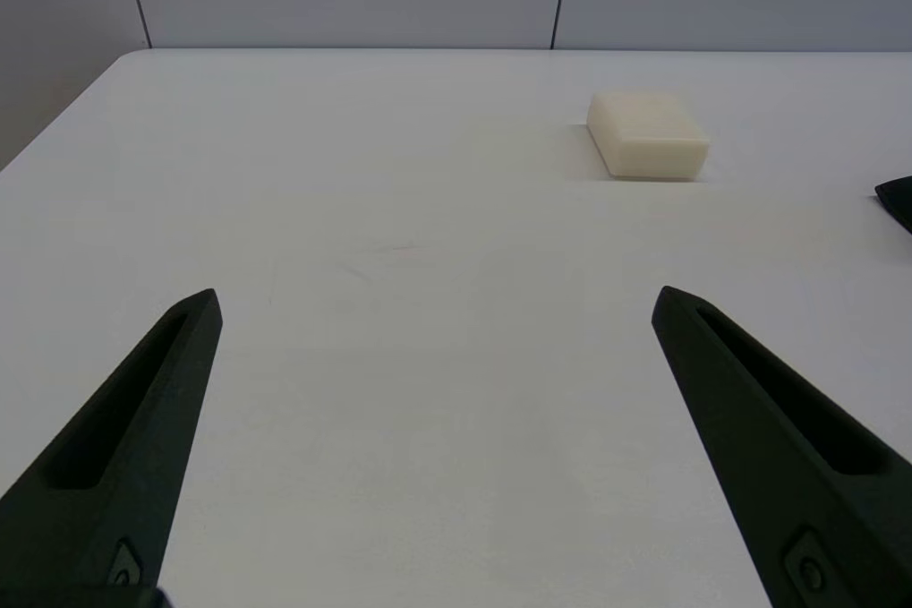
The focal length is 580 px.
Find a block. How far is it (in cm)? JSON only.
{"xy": [646, 135], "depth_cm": 37.1}
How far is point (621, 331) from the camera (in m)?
0.279
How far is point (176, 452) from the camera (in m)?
0.093
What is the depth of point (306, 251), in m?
0.325
